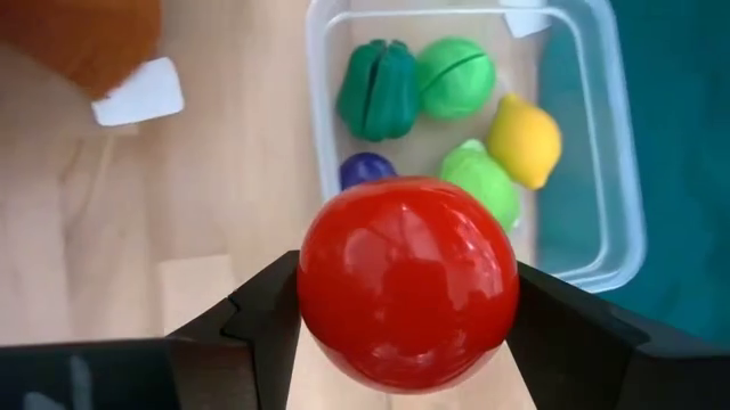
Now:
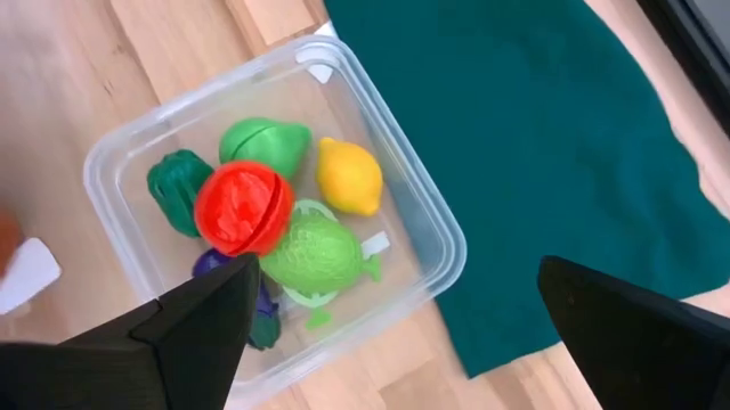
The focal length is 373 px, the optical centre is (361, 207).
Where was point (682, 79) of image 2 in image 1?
out of view
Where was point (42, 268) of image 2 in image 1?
[163, 94]
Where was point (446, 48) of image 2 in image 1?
[638, 61]
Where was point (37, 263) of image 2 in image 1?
[160, 86]
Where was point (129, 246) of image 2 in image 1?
[324, 109]
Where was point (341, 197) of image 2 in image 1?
[515, 157]
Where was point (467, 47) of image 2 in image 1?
[656, 68]
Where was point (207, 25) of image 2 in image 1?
out of view
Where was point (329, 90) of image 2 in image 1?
[515, 48]
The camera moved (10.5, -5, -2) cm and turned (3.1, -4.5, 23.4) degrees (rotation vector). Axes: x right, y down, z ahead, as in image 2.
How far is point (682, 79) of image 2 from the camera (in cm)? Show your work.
Match in image 1: out of view, so can't triangulate
Estimated depth: about 30.3 cm
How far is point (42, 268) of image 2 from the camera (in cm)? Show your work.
Match in image 1: (163, 94)
Lens distortion: small
Without the rotation = (163, 94) rotated by (-3.1, 4.5, -23.4) degrees = (177, 197)
Parallax in x = 177 - 42 = 135 px
Pixels from centre = 177 - 361 = -184 px
Depth = (focal length * move right - pixels from centre * move ahead) / parallax = (373 * 10.5 - (-184) * (-2)) / 135 = (3916.5 - 368) / 135 = 3548.5 / 135 = 26.3 cm
